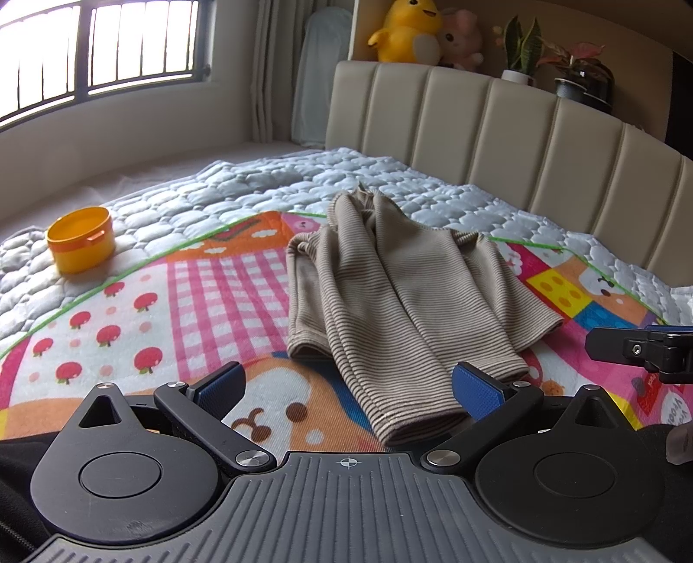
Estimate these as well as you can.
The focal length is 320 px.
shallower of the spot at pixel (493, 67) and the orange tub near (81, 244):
orange tub near (81, 244)
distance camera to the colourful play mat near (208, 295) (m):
0.330
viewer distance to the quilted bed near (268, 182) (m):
0.692
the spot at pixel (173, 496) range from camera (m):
0.044
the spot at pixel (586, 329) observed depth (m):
0.364
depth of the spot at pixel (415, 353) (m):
0.285
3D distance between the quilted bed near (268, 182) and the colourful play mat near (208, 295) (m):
0.437
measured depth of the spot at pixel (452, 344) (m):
0.300
